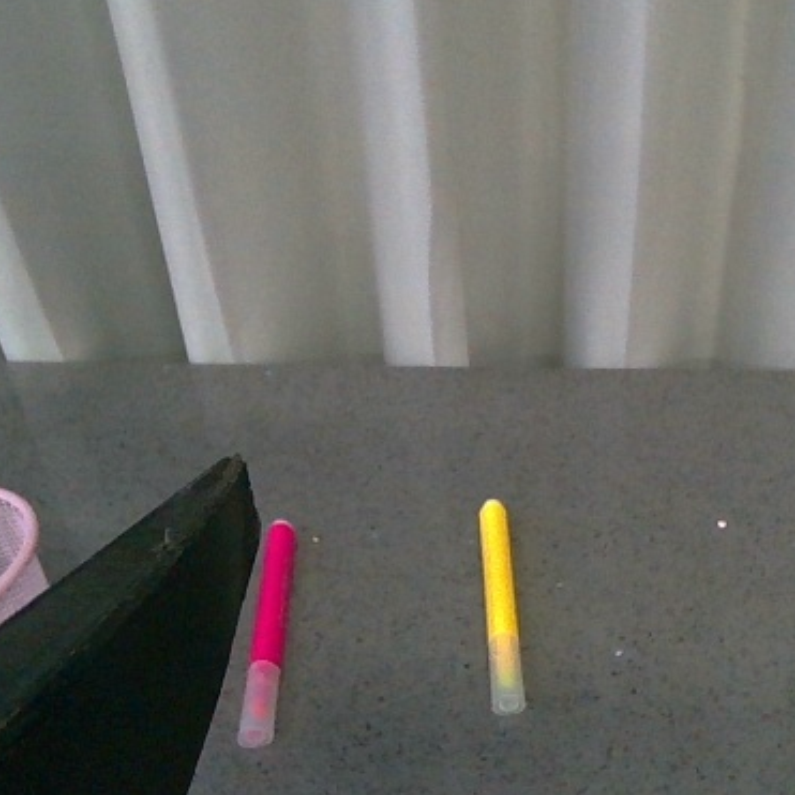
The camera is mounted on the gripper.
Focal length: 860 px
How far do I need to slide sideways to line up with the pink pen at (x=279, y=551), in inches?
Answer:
Left: 5.6 inches
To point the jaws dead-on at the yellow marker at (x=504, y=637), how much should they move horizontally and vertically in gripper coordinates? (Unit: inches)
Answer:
Left: 0.7 inches / down: 11.5 inches
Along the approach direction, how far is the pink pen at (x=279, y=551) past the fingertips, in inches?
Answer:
10.2 inches
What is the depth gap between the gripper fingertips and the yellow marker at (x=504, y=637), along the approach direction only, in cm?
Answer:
20.7 centimeters
